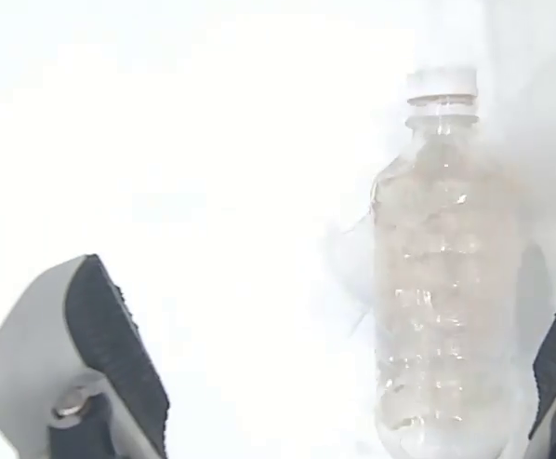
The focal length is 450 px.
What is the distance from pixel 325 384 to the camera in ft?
0.849

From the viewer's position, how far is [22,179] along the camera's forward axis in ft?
0.938

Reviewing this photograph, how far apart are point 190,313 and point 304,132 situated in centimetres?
12.6

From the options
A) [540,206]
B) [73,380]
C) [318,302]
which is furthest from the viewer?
[318,302]

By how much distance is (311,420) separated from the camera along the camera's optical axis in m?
0.264

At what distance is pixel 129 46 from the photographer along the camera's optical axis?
10.11 inches

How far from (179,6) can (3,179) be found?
14.9 cm

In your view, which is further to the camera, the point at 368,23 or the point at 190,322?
the point at 190,322

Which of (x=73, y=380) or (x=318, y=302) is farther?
(x=318, y=302)

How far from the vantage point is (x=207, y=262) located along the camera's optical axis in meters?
0.265

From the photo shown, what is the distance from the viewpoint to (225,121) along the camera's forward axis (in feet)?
0.821

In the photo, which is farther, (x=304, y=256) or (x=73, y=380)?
(x=304, y=256)

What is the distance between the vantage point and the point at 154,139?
0.858 feet

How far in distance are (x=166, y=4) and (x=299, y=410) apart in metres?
0.239

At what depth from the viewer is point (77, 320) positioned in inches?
3.75

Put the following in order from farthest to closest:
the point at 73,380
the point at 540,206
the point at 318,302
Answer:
the point at 318,302
the point at 540,206
the point at 73,380

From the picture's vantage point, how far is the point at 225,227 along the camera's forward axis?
0.259 m

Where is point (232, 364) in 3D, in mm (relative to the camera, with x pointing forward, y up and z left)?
(271, -82, 28)

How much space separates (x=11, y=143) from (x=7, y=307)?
0.105 meters

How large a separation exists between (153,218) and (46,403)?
7.39 inches

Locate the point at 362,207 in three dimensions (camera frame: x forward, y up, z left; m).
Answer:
(0.239, 0.012, -0.045)

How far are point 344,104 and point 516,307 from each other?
14.3cm

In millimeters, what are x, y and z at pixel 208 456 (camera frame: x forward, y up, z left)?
(285, -148, 46)
